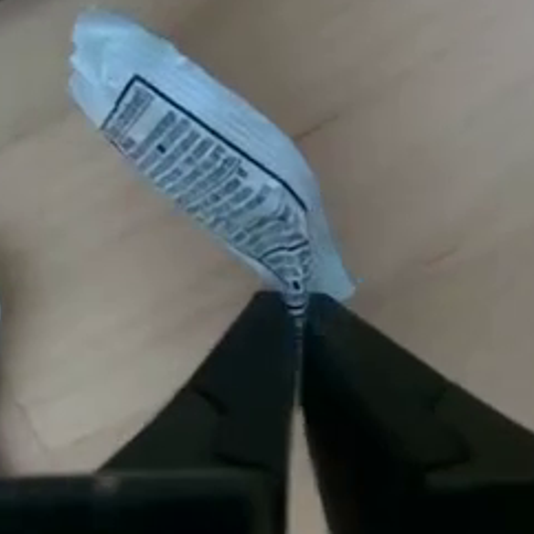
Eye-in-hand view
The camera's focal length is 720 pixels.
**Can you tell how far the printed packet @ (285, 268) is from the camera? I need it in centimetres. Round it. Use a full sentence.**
The printed packet @ (285, 268) lies at roughly 10 cm from the camera.

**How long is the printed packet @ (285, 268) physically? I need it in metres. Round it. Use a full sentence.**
The estimated length of the printed packet @ (285, 268) is 0.06 m.

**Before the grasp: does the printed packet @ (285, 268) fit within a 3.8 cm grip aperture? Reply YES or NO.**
YES

